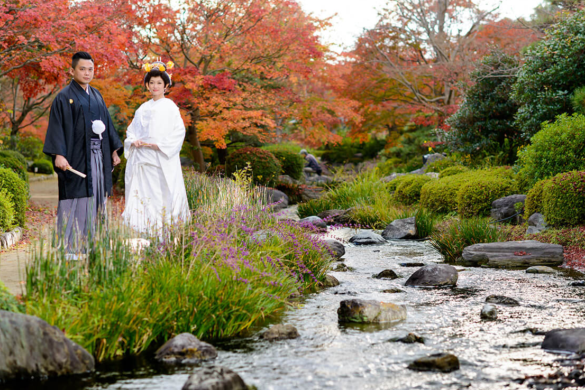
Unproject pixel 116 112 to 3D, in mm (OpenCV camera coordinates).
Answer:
(-5840, -2731, 19047)

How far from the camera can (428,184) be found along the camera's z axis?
12.6 m

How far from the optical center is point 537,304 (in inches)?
209

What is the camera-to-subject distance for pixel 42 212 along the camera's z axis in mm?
11523

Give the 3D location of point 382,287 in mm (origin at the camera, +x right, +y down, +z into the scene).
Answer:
(988, 1011, 6264)

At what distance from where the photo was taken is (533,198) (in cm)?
917

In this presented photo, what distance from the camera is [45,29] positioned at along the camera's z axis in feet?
31.4

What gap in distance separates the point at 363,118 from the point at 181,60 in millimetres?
6297

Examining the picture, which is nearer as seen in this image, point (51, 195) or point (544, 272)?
point (544, 272)

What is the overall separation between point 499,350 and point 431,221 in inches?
261

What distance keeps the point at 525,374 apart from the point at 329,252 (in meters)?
3.86

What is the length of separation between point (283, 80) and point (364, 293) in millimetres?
16618

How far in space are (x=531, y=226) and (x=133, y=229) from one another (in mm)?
6589

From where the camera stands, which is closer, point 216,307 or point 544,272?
point 216,307

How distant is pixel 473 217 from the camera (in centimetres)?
945

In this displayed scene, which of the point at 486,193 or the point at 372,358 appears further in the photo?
the point at 486,193

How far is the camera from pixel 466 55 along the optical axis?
17.4 metres

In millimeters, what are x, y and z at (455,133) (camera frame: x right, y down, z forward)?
(4108, -1551, 14397)

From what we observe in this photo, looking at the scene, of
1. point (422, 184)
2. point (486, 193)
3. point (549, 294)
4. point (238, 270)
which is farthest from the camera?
point (422, 184)

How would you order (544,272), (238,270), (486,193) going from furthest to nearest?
(486,193), (544,272), (238,270)

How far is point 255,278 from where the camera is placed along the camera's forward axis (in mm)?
4872

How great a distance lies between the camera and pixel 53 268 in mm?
4125

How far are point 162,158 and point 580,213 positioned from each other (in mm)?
5965
